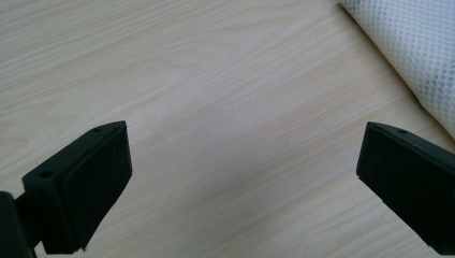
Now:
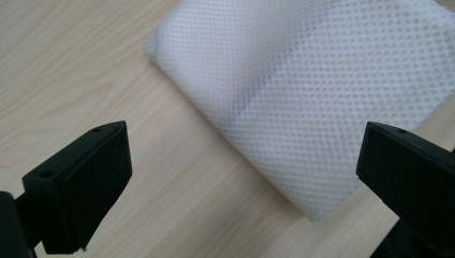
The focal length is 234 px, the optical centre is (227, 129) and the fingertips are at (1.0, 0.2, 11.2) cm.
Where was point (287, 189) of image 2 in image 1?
out of view
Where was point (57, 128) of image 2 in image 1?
[233, 44]
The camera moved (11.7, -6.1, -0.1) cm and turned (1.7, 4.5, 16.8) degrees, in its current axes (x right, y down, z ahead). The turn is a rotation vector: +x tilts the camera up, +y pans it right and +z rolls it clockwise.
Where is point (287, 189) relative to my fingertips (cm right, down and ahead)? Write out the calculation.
Same point in image 1: out of view, so can't triangulate
Depth by eye ≈ 16.6 cm
Right of the camera = (x - centre x) × depth / focal length = (287 - 227) × 16.6 / 234 = 4.3 cm
Down from the camera = (y - centre y) × depth / focal length = (189 - 129) × 16.6 / 234 = 4.3 cm
From the fingertips = (right, down, depth) - fingertips = (4.3, 4.3, 16.6) - (1.0, 0.2, 11.2) = (3.3, 4.1, 5.4) cm
If I closed now, would that point be between the fingertips? no
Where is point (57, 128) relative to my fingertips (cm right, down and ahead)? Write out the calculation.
Same point in image 1: (233, 44)
Lens distortion: small
Corrected for the turn = (233, 44) rotated by (-1.7, -4.5, -16.8) degrees = (191, 56)
Shift in x = 191 - 57 = 134 px
Pixels from centre = 191 - 227 = -36 px
Depth = (focal length × move right - pixels from centre × move ahead) / shift = (234 × 11.7 - (-36) × (-0.1)) / 134 = (2737.8 - 3.6) / 134 = 2734.2 / 134 = 20.4 cm
Right of the camera ≈ -15.0 cm
Down from the camera ≈ -0.1 cm
From the fingertips = (right, down, depth) - fingertips = (-15.0, -0.1, 20.4) - (1.0, 0.2, 11.2) = (-16.0, -0.3, 9.2) cm
If I closed now, would that point be between the fingertips? no
